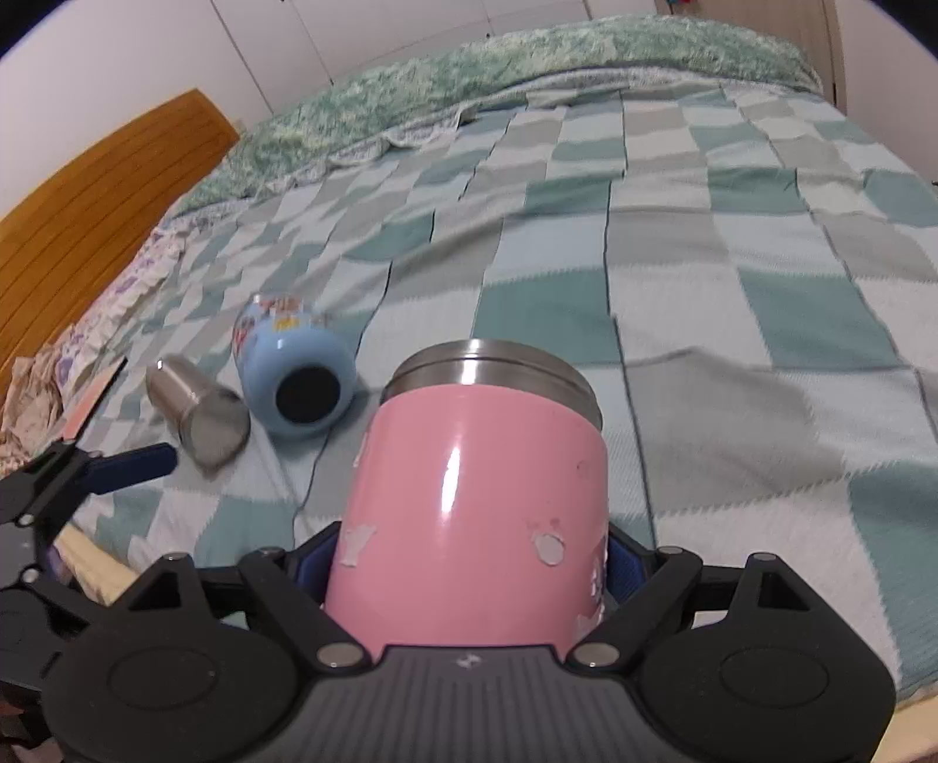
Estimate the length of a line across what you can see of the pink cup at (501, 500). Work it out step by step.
Actual size ≈ 6.5 cm
Endpoints: (350, 494), (608, 505)
Size in the image = √((608 − 350)² + (505 − 494)²) = 258 px
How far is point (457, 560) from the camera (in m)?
0.09
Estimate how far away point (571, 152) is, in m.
0.49
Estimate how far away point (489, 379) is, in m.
0.11
